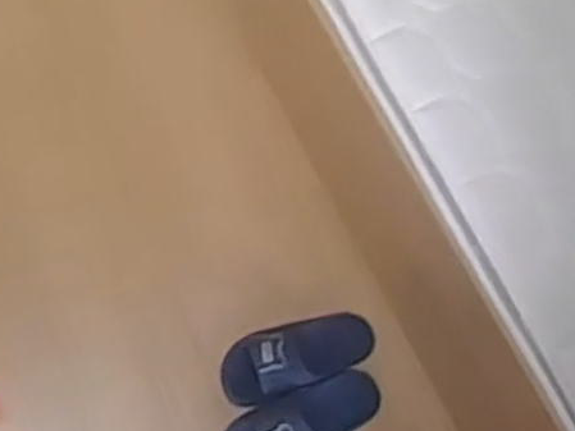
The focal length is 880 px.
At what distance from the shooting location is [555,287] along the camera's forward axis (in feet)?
4.608

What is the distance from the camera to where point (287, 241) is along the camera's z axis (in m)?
1.799

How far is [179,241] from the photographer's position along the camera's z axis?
1.726m

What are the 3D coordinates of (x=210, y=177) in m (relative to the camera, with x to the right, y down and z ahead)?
(-0.161, -0.079, 1.811)

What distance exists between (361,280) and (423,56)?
1.693ft

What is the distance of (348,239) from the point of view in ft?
6.055

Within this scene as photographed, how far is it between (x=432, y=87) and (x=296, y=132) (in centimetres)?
50.6

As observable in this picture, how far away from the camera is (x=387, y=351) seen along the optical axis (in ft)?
5.804

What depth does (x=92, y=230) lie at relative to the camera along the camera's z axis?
5.617 ft

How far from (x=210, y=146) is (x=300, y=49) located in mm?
376

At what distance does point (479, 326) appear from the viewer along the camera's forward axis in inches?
68.88

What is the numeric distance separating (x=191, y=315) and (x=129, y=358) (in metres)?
0.144

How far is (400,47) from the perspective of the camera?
1453 mm

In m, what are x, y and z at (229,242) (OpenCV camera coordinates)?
(-0.119, 0.052, 1.761)

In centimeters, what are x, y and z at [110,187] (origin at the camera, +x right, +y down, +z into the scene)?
(-36.5, -5.7, 178.6)

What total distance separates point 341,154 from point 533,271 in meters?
0.594

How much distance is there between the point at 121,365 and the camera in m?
1.623
